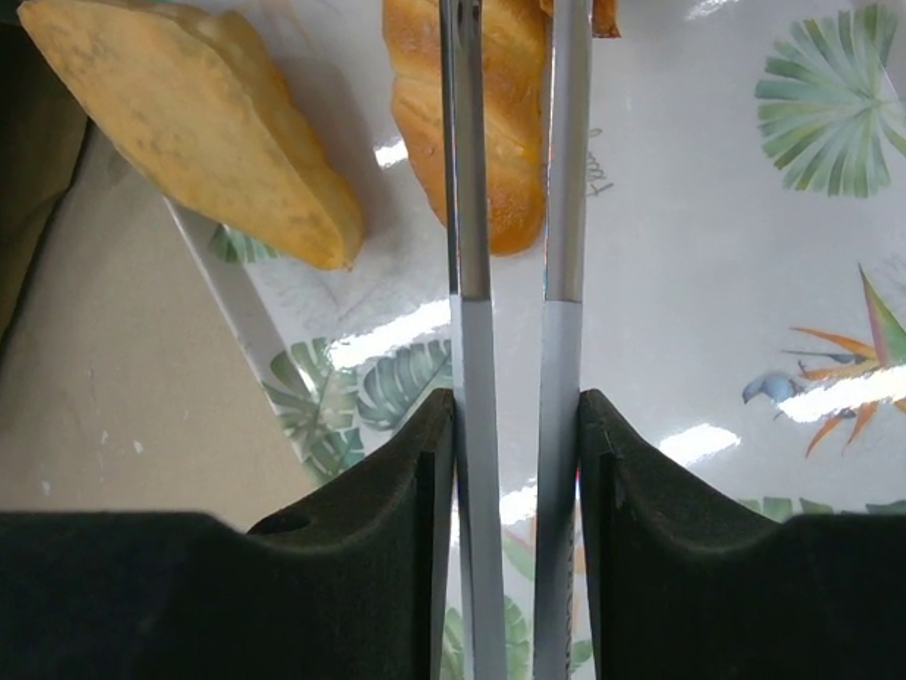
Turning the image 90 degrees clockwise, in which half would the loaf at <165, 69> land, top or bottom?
top
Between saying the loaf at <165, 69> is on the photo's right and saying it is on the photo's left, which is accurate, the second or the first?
the second
